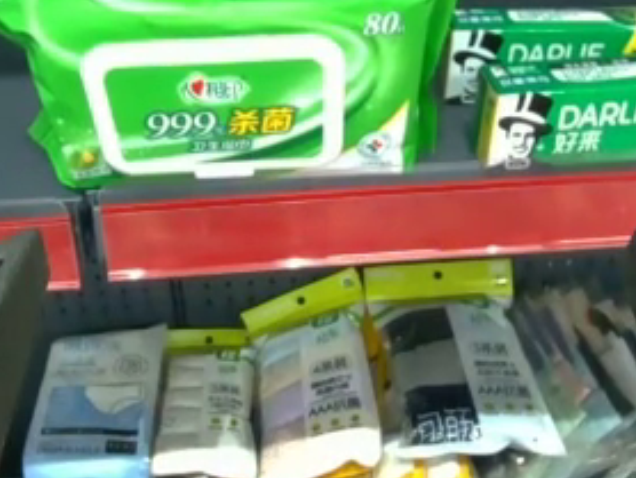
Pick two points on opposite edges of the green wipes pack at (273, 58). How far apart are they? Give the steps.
Actual span ≈ 18.4 cm
Opposite edges: (32, 74), (445, 48)
Apparent span = sqrt((445 - 32)^2 + (74 - 48)^2) = 414 px
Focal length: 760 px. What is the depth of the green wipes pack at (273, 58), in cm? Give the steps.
Distance from the camera = focal length * actual span / apparent span = 760 * 18.4 / 414 = 33.8 cm
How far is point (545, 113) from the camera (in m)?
0.380
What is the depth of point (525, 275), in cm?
86.4
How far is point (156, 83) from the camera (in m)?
0.329
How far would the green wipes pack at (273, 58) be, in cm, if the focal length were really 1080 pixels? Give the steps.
Distance from the camera = focal length * actual span / apparent span = 1080 * 18.4 / 414 = 48.0 cm
